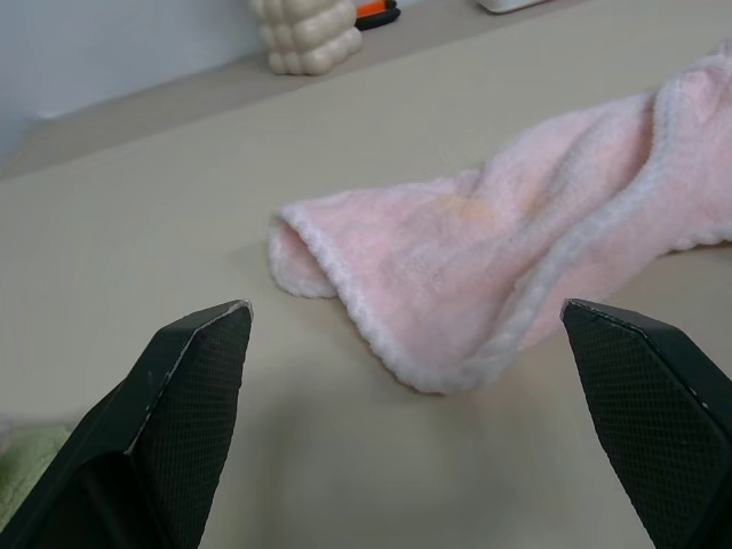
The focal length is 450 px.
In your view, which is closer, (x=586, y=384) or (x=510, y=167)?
(x=586, y=384)

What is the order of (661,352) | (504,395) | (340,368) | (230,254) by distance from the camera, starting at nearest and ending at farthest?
(661,352) < (504,395) < (340,368) < (230,254)

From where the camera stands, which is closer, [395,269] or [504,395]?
[504,395]

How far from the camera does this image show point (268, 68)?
21.28 inches

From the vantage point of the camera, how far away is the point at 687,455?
2.49 inches

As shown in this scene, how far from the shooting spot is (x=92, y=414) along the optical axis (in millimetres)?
61

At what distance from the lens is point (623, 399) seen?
0.079 m

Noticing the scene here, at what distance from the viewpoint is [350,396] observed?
165 mm

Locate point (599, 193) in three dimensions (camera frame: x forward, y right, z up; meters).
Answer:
(0.177, 0.092, 0.033)

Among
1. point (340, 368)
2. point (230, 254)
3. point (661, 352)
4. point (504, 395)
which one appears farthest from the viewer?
point (230, 254)

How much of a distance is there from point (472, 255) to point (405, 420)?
0.256 ft

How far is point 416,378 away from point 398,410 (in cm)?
1.3

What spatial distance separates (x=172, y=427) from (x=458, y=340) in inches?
4.80

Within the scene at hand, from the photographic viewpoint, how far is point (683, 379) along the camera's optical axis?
6.5cm

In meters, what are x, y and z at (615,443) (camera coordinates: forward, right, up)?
(0.082, 0.046, -0.031)

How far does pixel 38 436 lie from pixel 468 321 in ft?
0.539

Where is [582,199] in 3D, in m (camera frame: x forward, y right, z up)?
(0.178, 0.086, 0.031)

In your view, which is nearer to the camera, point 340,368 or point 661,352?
point 661,352

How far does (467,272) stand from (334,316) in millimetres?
59

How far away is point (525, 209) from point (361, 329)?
0.285 feet

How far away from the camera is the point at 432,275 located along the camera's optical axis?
19.5 centimetres

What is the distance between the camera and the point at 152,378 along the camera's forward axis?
2.55 inches

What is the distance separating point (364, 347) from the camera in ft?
0.592
